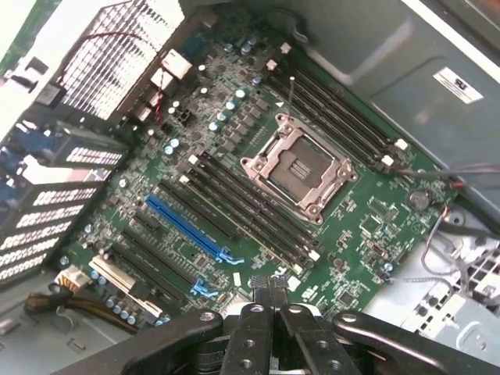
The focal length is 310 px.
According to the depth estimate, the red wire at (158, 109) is 10.7 inches from the camera.
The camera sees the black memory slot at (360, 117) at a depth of 11.9 inches.
